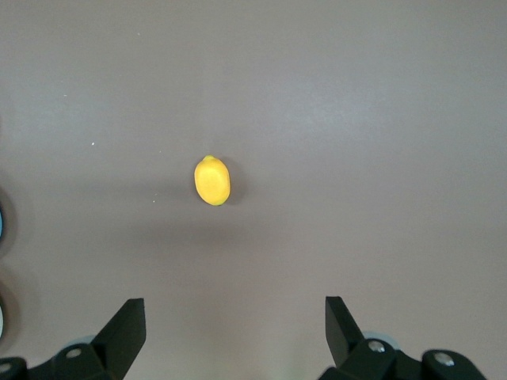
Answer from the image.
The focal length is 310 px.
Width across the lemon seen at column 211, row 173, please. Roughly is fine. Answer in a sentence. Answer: The lemon seen at column 211, row 173 is approximately 59 millimeters in width.
